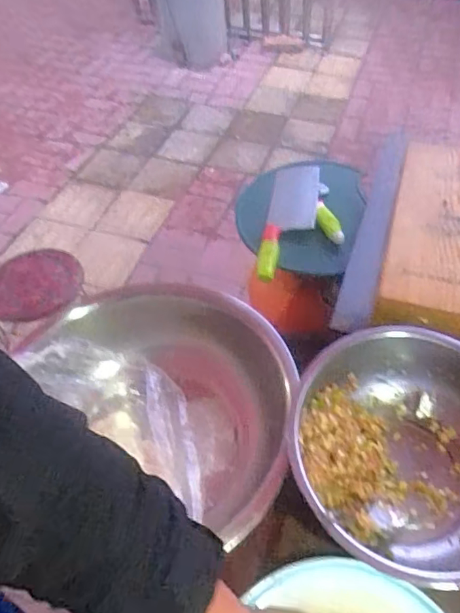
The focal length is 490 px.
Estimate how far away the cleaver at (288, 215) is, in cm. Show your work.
Opposite edges: (298, 166), (271, 280)
True span ≈ 21.5 cm
Span in pixels = √((298 - 271)² + (280 - 166)²) = 117 px
Distance = focal length · true span / span in pixels = 490 · 21.5 / 117 = 90.0 cm
